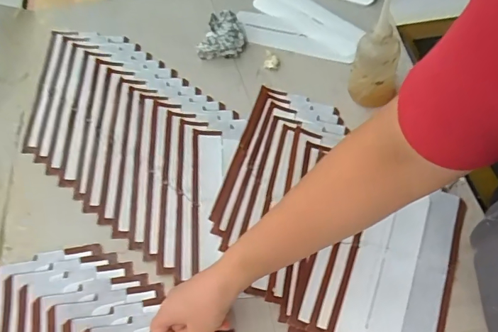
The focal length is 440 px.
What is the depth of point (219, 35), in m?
0.676
